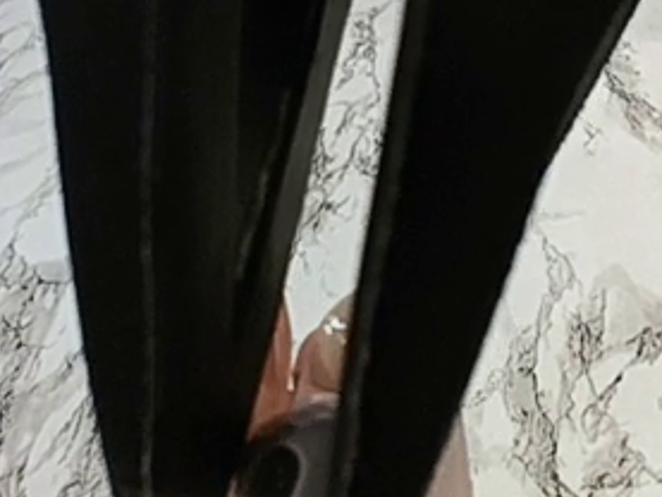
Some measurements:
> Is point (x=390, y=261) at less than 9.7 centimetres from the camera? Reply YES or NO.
YES
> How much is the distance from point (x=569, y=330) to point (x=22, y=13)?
roughly 53.3 centimetres
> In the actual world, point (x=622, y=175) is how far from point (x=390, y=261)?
~36.3 centimetres
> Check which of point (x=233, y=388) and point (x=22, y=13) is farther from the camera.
point (x=22, y=13)
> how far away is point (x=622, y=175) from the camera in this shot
Around 37.9 centimetres.
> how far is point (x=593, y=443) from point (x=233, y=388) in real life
Looks like 24.7 centimetres.
